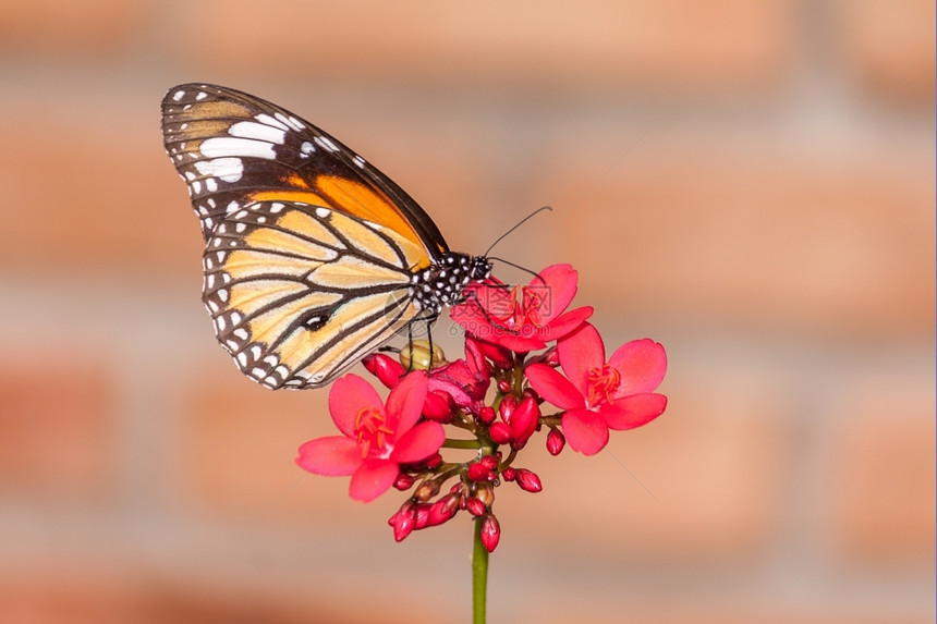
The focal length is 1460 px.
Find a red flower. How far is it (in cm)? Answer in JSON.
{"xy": [373, 435], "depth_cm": 17.7}
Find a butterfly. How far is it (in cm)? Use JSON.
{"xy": [303, 237], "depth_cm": 22.1}
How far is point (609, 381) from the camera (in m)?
0.185
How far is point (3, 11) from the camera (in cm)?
28.2
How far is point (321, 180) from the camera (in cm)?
21.6
